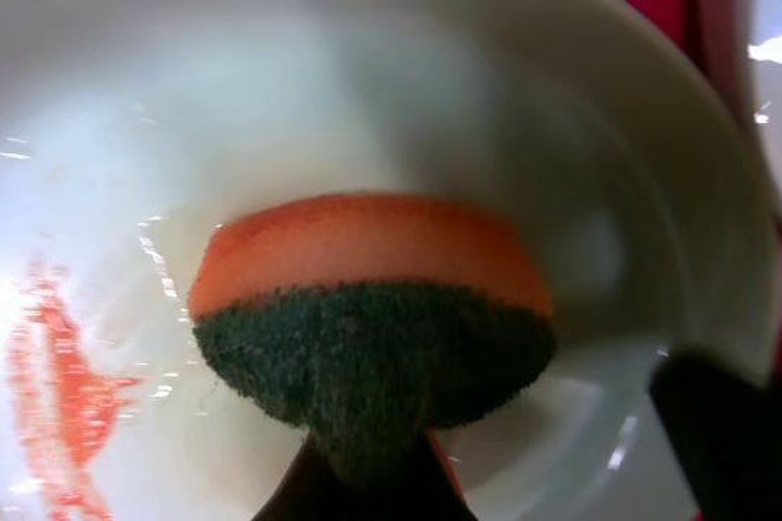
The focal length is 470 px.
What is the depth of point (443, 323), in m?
0.072
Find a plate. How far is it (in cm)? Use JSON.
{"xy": [123, 120], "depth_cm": 8.1}
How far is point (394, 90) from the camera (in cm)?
8.0
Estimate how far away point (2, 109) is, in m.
0.075
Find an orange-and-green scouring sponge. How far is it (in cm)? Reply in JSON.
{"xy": [371, 304], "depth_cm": 7.1}
